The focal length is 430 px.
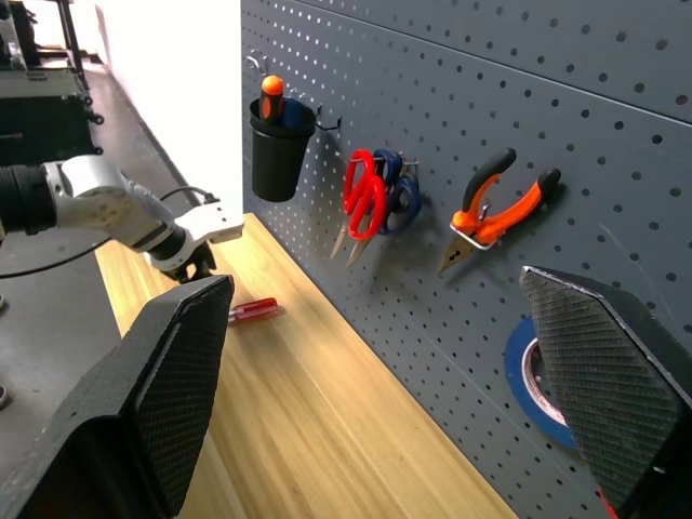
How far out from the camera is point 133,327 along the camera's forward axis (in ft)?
0.239

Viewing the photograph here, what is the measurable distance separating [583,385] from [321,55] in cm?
51.6

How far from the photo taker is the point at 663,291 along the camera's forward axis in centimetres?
26.7

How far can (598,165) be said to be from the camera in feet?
0.919

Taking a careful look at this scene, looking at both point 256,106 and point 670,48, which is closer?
point 670,48

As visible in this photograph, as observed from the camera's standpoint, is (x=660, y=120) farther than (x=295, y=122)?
No

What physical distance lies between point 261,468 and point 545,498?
0.938 ft

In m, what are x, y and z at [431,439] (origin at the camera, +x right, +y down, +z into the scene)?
(0.107, 0.215, 0.500)

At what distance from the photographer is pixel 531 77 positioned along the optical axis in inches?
11.90

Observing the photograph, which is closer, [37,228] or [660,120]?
[660,120]

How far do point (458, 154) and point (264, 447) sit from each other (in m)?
0.370

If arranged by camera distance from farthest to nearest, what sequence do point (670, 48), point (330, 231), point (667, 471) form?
point (330, 231) > point (670, 48) > point (667, 471)

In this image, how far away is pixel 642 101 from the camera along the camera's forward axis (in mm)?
250

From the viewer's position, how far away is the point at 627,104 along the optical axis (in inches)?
10.15

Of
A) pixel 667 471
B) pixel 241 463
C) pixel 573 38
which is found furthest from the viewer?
pixel 241 463

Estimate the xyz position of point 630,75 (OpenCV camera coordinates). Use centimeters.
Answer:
(17.3, -10.9, 25.2)

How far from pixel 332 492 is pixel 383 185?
32.0 centimetres

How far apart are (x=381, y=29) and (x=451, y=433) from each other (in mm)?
449

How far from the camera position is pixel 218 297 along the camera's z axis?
93mm

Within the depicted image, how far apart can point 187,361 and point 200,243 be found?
1.521 ft

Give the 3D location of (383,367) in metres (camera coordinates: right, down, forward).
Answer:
(0.057, 0.150, 0.581)

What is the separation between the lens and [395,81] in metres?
0.419

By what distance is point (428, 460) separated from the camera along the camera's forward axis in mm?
477
